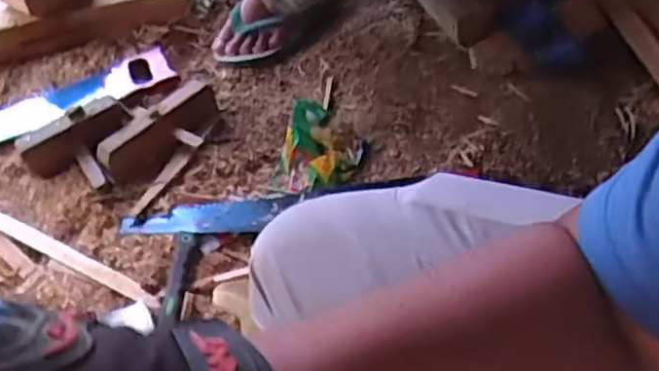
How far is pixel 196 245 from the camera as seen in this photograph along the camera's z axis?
2.825 ft

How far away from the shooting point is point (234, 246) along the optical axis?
87.1cm

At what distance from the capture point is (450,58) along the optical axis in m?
1.057

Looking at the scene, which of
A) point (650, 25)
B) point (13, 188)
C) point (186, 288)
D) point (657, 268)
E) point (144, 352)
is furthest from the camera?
point (650, 25)

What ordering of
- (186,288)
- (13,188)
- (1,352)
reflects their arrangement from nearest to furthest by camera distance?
1. (1,352)
2. (186,288)
3. (13,188)

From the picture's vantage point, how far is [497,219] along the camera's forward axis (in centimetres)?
55.9

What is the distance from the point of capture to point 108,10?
1.109 meters

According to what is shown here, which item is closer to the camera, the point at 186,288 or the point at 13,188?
the point at 186,288

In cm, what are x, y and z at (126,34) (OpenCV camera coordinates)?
(-33.3, -24.7, 112.3)

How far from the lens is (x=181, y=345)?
250 mm

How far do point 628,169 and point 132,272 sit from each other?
0.629 meters

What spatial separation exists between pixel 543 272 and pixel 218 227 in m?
0.583

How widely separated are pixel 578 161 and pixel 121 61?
68.8 centimetres

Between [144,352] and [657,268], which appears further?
[657,268]

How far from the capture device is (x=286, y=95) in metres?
1.043

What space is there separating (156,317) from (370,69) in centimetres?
48.5

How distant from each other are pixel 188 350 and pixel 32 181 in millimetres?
770

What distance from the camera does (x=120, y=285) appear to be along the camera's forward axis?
0.824m

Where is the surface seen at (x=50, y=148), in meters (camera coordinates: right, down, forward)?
(-0.372, -0.050, 0.904)

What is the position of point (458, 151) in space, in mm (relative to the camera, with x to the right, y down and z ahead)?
(175, -46, 957)

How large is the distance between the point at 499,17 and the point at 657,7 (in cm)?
21.6

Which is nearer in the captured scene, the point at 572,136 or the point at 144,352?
the point at 144,352

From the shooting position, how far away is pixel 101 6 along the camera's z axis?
1.108 metres
